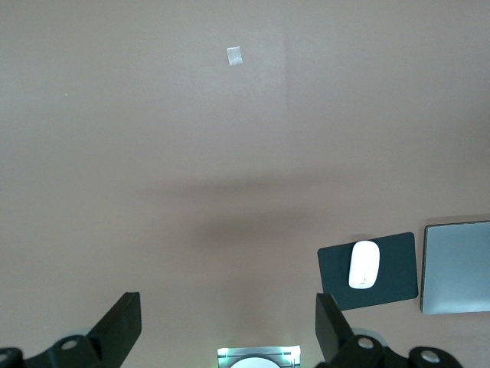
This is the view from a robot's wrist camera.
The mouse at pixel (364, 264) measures 6.1 centimeters across.
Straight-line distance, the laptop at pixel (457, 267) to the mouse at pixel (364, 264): 20.5 centimeters.
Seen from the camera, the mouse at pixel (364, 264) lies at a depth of 62.0 centimeters.
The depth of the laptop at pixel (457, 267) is 62.9 centimeters.
